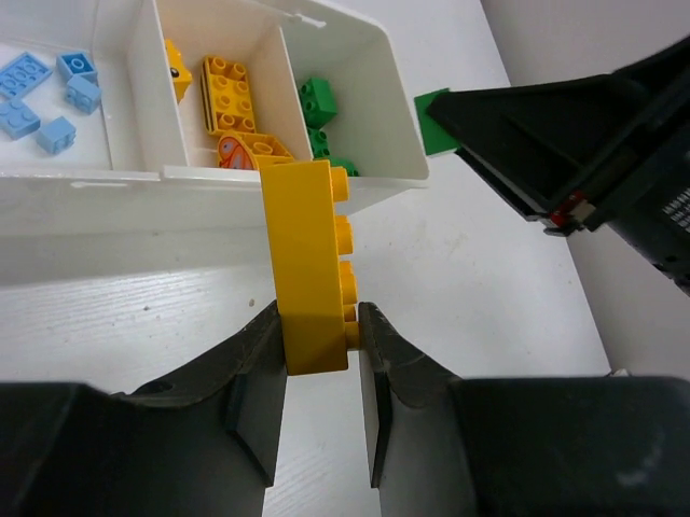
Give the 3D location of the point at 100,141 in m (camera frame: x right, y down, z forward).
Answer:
(-0.155, -0.077, 0.262)

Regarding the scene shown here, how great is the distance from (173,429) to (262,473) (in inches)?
1.95

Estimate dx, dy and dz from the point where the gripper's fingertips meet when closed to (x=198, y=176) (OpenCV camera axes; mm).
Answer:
(-63, -57, 46)

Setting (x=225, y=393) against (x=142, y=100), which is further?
(x=142, y=100)

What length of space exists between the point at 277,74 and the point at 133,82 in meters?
0.10

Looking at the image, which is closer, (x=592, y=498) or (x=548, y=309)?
(x=592, y=498)

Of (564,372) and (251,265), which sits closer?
(251,265)

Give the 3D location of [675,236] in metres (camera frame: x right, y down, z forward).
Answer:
(0.154, -0.013, 0.196)

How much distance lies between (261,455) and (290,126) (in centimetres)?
24.5

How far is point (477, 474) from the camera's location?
0.03 m

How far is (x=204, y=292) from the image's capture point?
28.0 centimetres

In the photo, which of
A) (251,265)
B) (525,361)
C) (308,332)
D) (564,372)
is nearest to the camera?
(308,332)

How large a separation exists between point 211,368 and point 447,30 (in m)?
0.67

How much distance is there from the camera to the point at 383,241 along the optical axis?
401 mm

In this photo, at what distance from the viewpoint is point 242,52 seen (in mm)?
310

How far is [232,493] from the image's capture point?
2.90 inches

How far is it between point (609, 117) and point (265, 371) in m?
0.19

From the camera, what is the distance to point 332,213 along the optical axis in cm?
11.8

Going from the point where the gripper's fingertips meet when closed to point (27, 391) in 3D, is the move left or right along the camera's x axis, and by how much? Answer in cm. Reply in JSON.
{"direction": "left", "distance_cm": 2.0}

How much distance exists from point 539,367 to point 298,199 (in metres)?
0.49

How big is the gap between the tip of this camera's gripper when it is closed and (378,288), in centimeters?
23.3

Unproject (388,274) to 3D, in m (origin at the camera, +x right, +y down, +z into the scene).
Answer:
(0.038, 0.009, 0.393)

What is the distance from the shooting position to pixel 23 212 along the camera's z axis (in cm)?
19.1

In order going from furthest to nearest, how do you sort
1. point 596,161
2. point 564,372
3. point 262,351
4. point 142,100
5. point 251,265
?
1. point 564,372
2. point 251,265
3. point 142,100
4. point 596,161
5. point 262,351

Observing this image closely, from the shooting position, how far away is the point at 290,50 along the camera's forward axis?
32.2cm

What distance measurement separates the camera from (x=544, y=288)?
58.1 cm

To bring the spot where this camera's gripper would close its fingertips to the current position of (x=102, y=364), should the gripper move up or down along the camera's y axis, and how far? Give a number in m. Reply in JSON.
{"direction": "down", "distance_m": 0.039}
